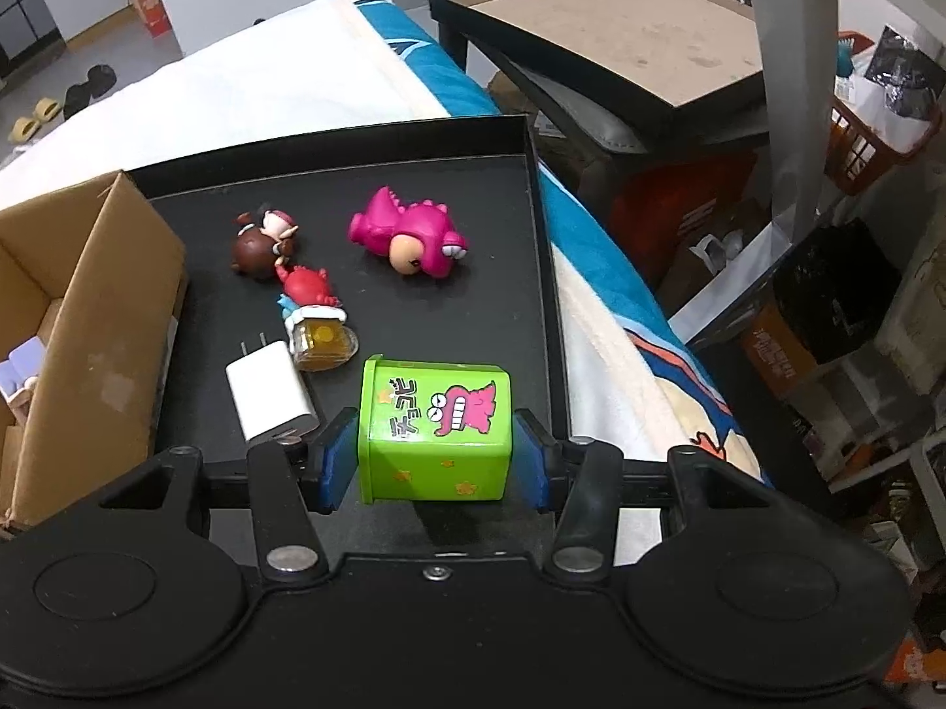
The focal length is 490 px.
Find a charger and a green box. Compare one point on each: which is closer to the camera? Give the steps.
Charger: pixel (272, 399), depth ≈ 22.9 cm
Green box: pixel (435, 423), depth ≈ 12.7 cm
Compare the depths: 12.7 < 22.9
Closer to the camera: green box
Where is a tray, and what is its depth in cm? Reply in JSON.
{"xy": [675, 68], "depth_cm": 41.0}
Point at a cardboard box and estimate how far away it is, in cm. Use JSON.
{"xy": [94, 246], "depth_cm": 20.2}
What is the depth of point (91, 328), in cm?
19.3
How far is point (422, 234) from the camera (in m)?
0.261
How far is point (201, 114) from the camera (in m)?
0.425
